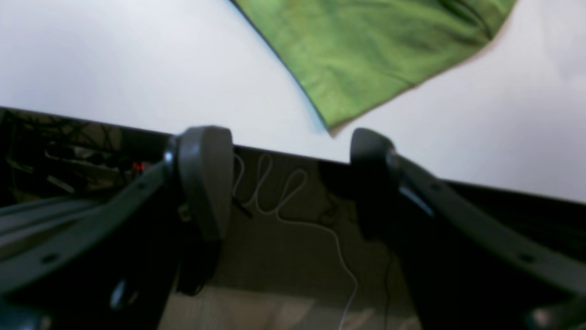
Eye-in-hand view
| pixel 569,113 distance from lens | 19.6 cm. |
| depth of pixel 419,18 | 17.6 cm. |
| pixel 318,91 depth value | 17.2 cm. |
| measured depth of pixel 93,169 | 77.9 cm. |
